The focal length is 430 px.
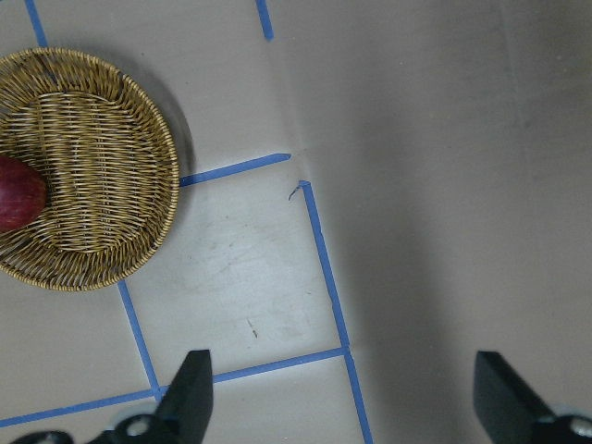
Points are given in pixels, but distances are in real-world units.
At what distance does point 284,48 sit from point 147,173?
0.199m

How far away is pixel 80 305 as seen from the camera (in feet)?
1.669

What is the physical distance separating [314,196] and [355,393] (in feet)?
0.794

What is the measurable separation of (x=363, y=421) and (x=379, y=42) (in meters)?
0.434

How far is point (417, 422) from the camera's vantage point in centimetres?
52.1

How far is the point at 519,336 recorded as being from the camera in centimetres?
49.8

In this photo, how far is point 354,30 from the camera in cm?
44.3

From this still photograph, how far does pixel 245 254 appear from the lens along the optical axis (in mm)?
491

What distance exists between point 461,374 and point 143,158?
1.438 ft

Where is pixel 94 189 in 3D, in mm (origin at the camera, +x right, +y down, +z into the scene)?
(-232, -36, 478)

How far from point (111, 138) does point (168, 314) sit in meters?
0.209

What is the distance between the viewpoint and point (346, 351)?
50.8cm

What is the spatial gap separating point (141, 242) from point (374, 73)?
308mm

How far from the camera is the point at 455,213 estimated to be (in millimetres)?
475

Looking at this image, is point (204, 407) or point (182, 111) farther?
point (182, 111)

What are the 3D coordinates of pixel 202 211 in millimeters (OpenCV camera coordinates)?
(-114, -11, 484)

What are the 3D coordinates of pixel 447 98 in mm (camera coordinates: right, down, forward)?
(150, -129, 453)

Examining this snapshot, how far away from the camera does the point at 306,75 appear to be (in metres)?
0.453

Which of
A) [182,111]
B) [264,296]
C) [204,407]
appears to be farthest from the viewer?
[264,296]

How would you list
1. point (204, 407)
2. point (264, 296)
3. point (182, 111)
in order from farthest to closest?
point (264, 296) → point (182, 111) → point (204, 407)

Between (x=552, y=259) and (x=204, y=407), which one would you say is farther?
(x=552, y=259)

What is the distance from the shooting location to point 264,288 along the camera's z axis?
0.498 metres

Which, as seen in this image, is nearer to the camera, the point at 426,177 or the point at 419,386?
the point at 426,177
